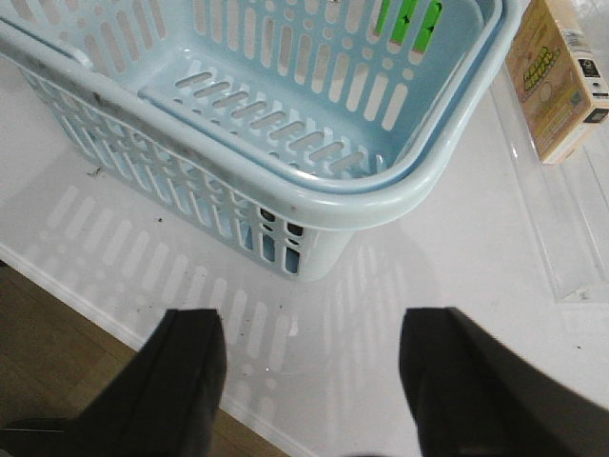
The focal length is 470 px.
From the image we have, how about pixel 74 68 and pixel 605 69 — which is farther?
pixel 605 69

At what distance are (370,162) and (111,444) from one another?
0.39m

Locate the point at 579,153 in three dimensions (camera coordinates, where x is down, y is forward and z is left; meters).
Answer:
(-0.064, 0.479, -0.282)

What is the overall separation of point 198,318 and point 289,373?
26.3cm

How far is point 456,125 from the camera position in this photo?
23.4 cm

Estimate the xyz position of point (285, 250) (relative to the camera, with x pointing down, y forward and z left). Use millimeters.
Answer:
(23, 322, 11)

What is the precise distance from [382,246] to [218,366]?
0.32 meters

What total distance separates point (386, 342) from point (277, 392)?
9.3 cm

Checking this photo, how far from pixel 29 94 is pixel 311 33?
10.80 inches

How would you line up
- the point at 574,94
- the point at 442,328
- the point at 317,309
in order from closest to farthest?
the point at 442,328
the point at 317,309
the point at 574,94

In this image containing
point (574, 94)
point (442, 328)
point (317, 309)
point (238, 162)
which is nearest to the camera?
point (442, 328)

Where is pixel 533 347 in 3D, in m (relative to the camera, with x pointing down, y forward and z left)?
(0.103, 0.378, -0.185)

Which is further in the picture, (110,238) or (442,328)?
(110,238)

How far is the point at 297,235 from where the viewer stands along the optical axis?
302mm

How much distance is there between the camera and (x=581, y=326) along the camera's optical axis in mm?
390

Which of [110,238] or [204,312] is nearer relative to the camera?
[204,312]

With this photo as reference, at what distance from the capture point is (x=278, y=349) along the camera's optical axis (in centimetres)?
35.8

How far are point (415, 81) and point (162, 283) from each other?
25.8 centimetres

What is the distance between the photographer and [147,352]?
94mm

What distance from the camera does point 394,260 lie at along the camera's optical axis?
403 mm

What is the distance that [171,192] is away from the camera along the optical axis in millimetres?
350

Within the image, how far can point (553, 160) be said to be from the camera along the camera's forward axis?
18.09 inches

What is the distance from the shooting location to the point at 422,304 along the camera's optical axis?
388 mm
